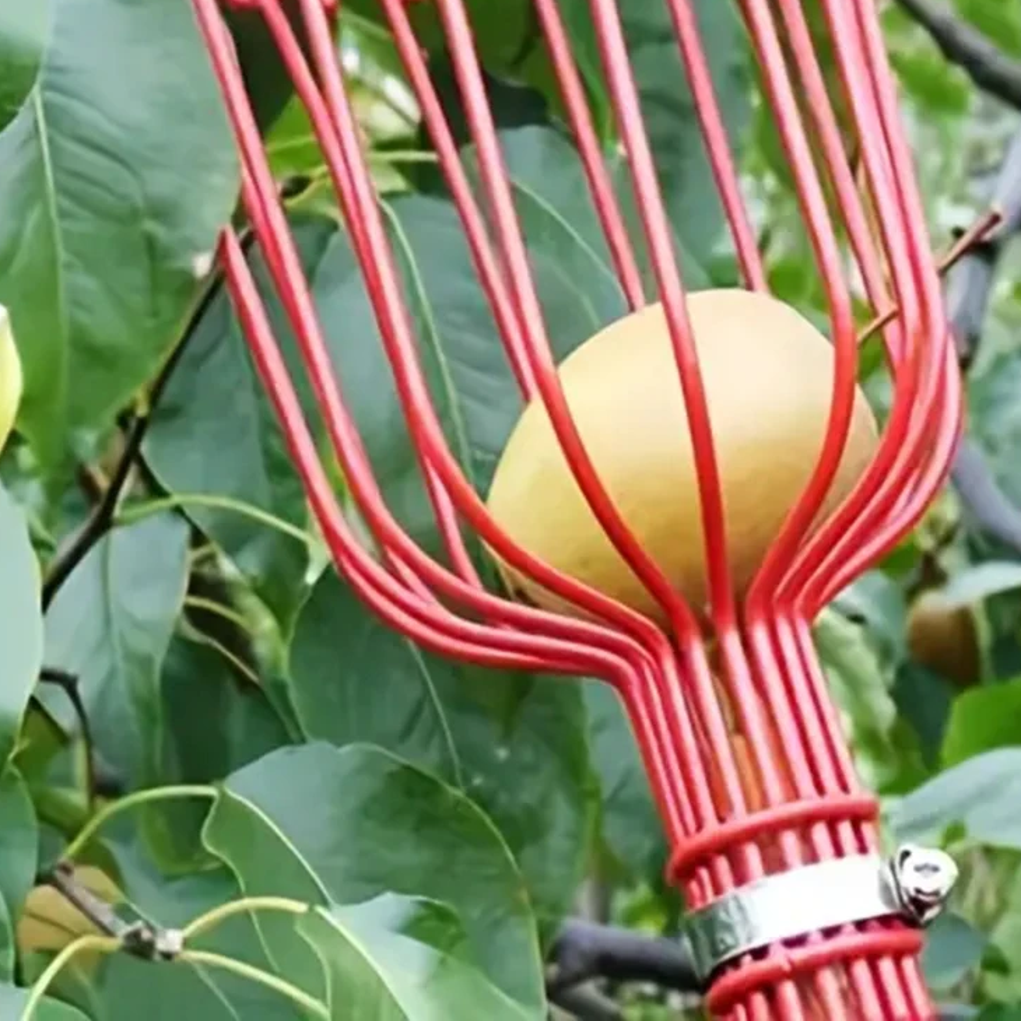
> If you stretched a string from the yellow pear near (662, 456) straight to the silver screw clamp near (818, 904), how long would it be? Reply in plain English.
It's about 0.083 m.
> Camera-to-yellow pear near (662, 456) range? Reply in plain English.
About 0.619 m.
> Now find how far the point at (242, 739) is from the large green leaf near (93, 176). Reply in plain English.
Approximately 0.310 m.
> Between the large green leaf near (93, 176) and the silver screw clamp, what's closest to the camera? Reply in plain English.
Closer: the silver screw clamp
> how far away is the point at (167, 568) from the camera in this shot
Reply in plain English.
0.908 m.
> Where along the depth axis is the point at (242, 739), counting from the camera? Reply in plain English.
0.966 m or so.
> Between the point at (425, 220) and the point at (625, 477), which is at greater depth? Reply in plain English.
The point at (425, 220) is further away.
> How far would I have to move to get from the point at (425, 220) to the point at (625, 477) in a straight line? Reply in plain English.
The distance is about 0.240 m.
